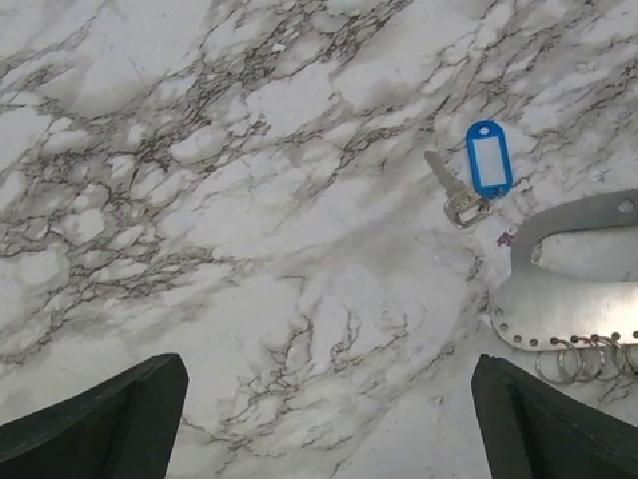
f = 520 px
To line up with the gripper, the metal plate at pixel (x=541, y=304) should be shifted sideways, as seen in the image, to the left.
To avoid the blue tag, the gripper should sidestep left.
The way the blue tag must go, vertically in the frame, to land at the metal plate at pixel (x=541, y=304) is down.
